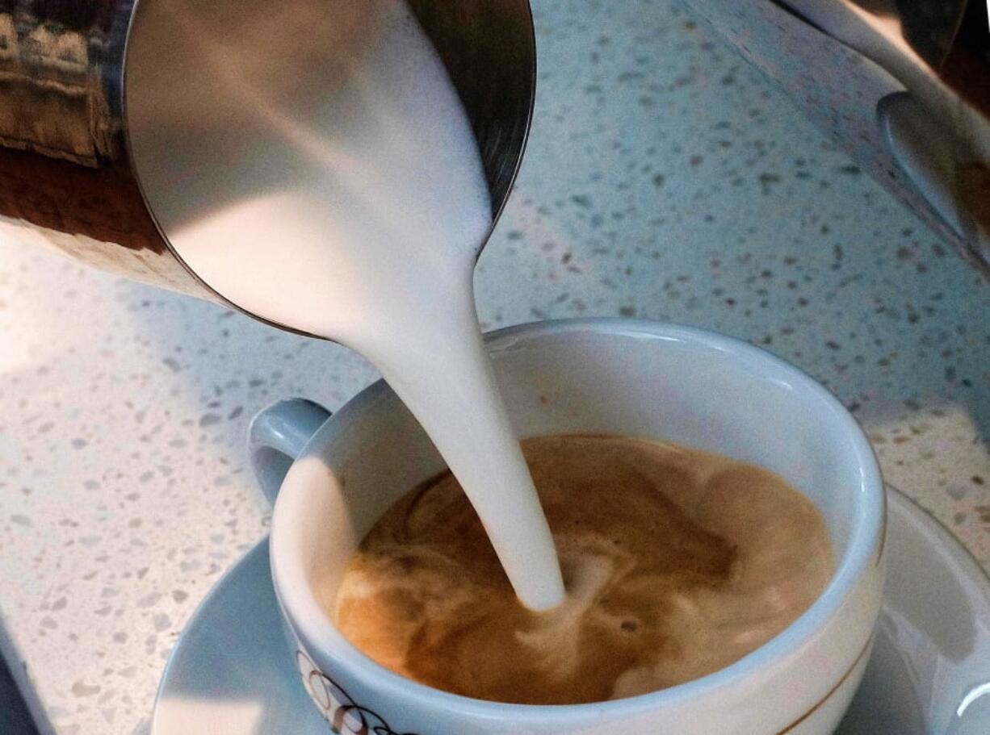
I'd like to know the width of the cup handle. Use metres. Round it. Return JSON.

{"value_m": 0.01}

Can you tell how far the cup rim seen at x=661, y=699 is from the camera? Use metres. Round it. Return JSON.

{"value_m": 0.28}

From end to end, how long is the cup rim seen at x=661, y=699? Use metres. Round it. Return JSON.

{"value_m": 0.09}

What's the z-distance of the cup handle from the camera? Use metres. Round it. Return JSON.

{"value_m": 0.35}

